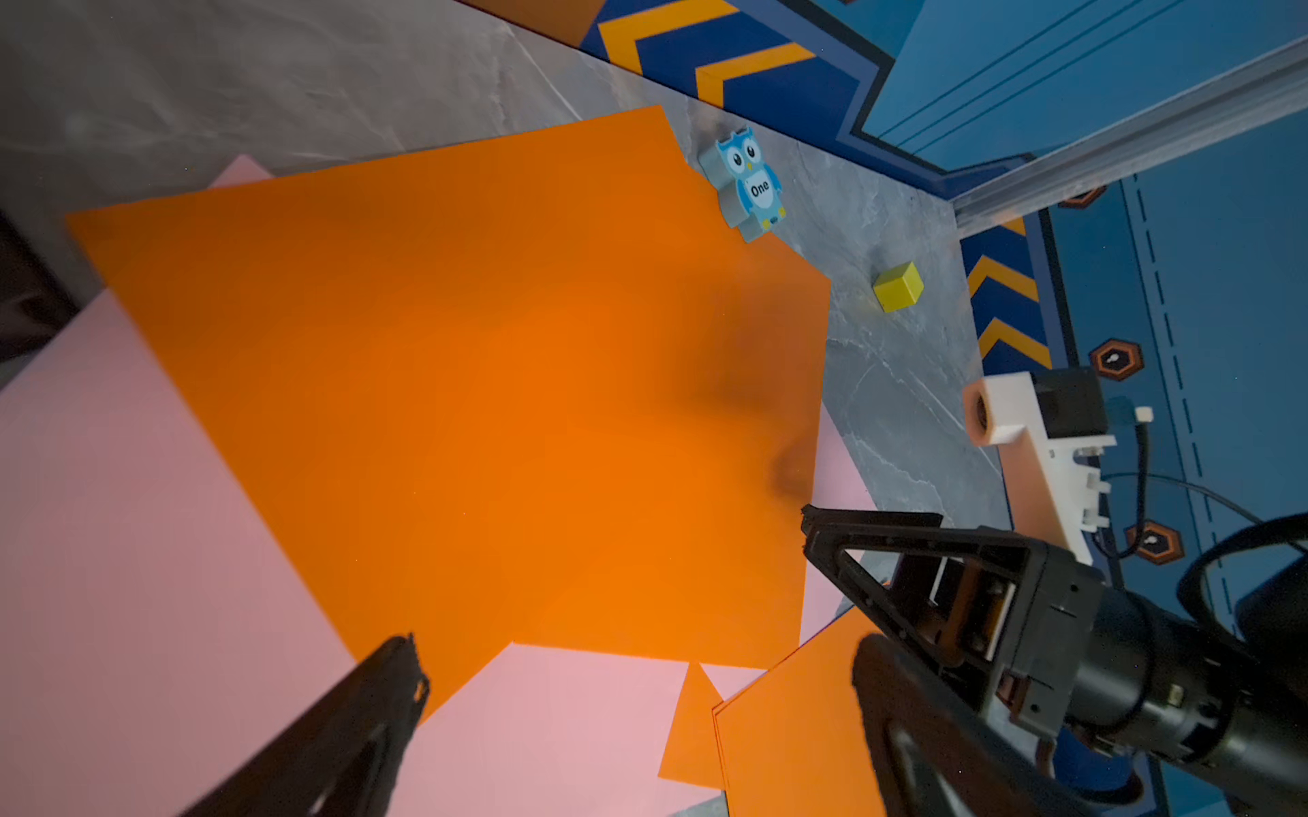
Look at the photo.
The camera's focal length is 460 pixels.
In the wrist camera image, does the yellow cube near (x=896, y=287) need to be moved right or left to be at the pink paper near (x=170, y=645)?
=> Left
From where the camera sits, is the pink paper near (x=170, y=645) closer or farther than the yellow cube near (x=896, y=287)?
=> Closer
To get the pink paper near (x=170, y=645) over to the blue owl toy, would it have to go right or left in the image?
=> Right
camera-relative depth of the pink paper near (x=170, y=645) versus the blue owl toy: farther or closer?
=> Closer
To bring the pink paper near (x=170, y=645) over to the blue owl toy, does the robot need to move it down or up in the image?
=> Up
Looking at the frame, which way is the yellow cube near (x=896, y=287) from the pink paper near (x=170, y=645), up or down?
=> Up
